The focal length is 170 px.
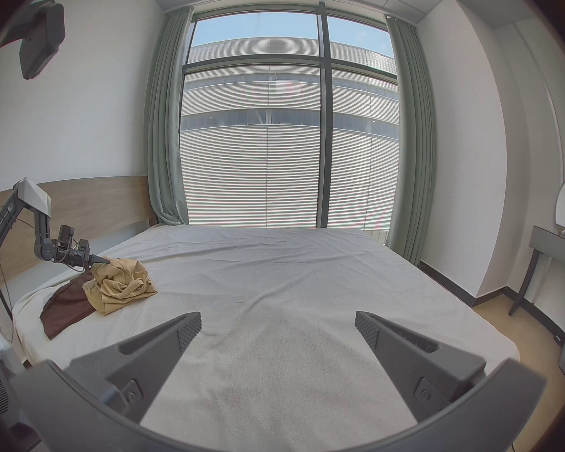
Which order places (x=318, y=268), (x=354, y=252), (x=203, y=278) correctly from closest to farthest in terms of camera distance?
(x=203, y=278) → (x=318, y=268) → (x=354, y=252)

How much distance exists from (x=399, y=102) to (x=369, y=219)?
4.030 ft

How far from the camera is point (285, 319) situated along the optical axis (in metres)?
0.444

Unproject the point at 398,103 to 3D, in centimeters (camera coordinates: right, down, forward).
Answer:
(119.0, -125.8, 126.6)

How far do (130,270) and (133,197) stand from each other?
0.989 meters

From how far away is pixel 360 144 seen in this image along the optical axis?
1.373m

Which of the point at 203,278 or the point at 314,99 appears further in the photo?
the point at 314,99

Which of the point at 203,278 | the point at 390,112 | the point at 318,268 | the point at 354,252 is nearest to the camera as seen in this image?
the point at 203,278

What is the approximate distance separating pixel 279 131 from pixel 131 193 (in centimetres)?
139.8

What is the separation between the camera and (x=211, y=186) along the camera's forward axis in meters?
1.473

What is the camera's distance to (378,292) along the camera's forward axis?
0.566 m

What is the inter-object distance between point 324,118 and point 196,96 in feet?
4.056

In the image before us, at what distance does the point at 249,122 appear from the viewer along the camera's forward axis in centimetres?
136.2

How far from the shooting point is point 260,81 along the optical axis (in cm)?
127.6

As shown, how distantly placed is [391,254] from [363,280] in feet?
1.450

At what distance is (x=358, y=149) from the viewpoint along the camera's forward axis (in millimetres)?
1384

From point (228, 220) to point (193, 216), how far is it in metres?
0.370

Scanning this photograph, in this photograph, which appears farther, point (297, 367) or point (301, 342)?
point (301, 342)

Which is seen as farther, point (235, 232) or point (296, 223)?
point (296, 223)

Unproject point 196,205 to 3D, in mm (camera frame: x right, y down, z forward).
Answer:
(-831, -198, 1506)

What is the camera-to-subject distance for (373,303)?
0.507 meters

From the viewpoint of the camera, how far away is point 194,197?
4.868 feet

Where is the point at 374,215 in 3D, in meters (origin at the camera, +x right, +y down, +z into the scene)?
(0.905, -0.108, 1.523)
